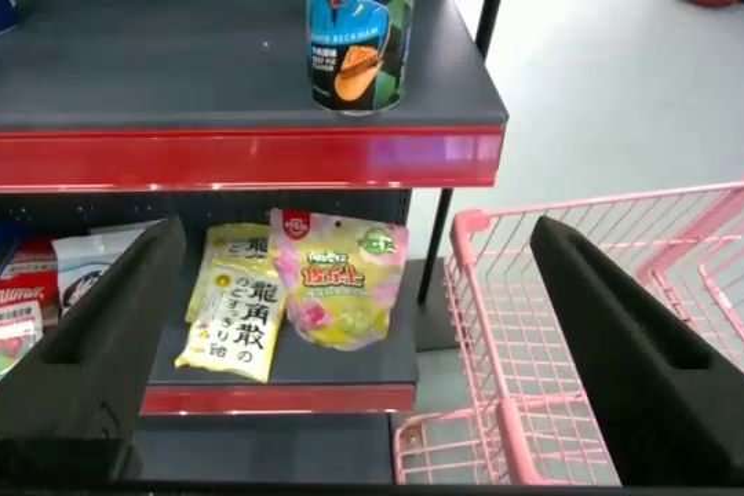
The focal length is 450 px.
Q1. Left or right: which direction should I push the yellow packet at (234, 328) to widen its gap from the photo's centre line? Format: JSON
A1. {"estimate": "left"}

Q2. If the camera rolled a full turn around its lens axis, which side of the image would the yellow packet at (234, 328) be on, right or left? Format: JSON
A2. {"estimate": "left"}

